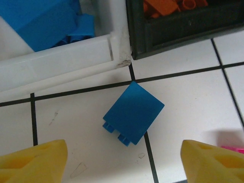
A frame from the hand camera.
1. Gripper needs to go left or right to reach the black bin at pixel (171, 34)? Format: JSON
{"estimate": "right"}
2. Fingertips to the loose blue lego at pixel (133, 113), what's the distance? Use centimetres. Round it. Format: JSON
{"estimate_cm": 3}
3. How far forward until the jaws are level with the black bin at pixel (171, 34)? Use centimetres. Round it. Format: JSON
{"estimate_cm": 6}
